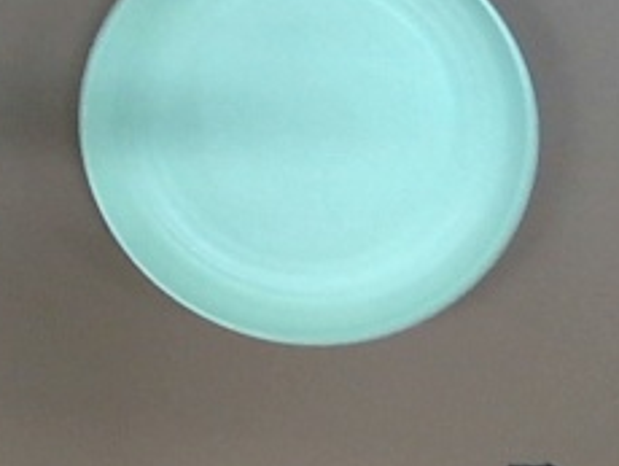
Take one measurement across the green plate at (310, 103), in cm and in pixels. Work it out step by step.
Physical size ≈ 22.7 cm
Edge pixels: (82, 129), (536, 129)
Size in the image = 536 - 82 = 454 px
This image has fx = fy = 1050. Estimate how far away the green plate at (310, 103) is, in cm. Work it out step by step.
Depth = focal length · physical size / size in the image = 1050 · 22.7 / 454 = 52.5 cm
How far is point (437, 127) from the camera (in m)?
0.527
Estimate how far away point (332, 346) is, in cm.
57.9
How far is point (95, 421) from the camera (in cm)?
61.3
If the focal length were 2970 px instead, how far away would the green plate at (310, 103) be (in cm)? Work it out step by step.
Depth = focal length · physical size / size in the image = 2970 · 22.7 / 454 = 148.5 cm
